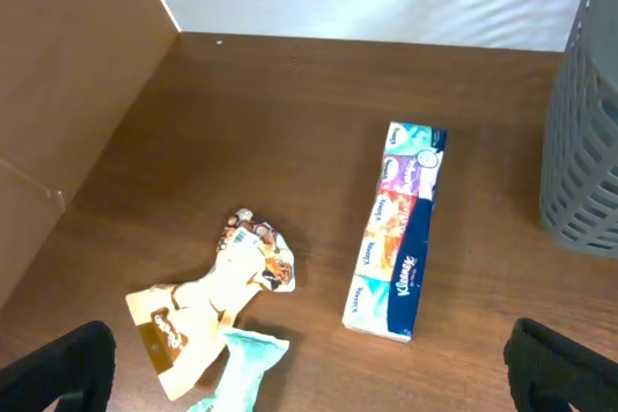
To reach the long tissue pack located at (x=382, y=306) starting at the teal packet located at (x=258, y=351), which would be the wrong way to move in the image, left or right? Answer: left
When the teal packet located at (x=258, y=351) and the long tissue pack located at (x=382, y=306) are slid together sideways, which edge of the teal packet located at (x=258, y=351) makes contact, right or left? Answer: right
